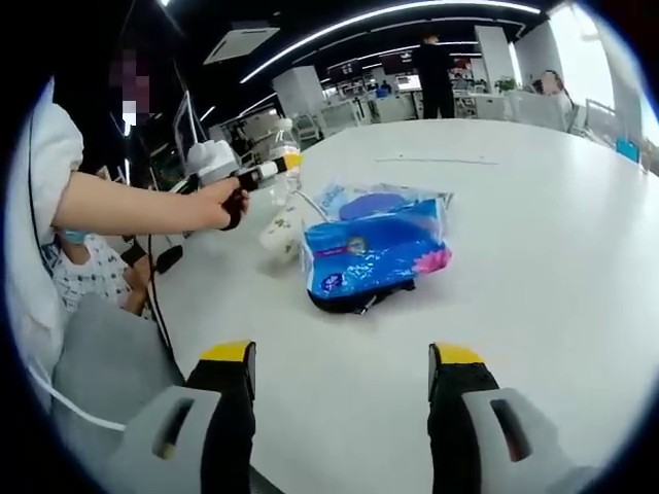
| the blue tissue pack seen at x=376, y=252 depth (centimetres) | 20 |
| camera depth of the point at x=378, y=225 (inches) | 8 |
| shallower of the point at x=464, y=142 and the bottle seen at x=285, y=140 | bottle seen at x=285, y=140 |
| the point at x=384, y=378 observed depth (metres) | 0.14 |
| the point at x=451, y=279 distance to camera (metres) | 0.19 |
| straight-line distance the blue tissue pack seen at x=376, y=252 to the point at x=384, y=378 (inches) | 4 |
